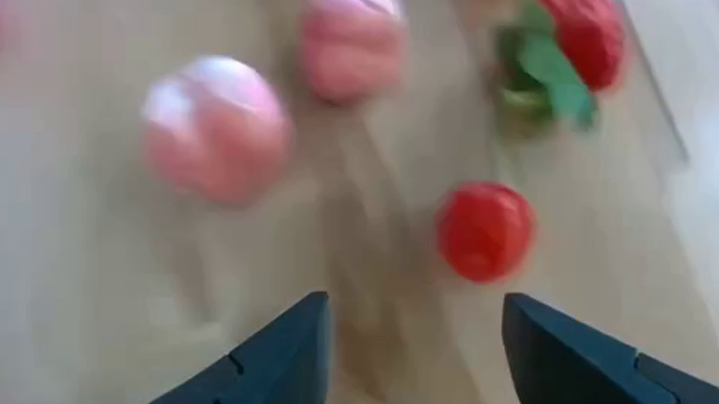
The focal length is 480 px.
The forward distance from the fingertips along the gripper's pointing direction to the small red fruit is 1.4 cm.
You point straight at the small red fruit after moving 1.4 cm to the right and 1.4 cm up.
